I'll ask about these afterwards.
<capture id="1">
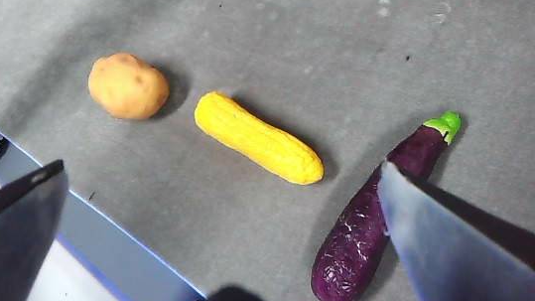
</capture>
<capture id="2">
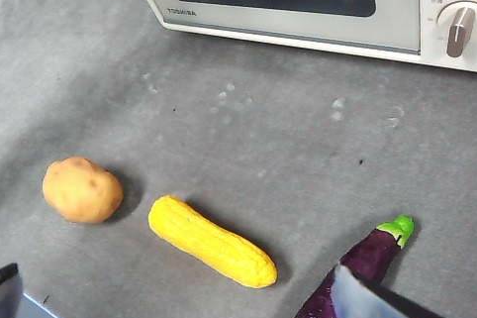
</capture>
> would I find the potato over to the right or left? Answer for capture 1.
left
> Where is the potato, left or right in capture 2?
left
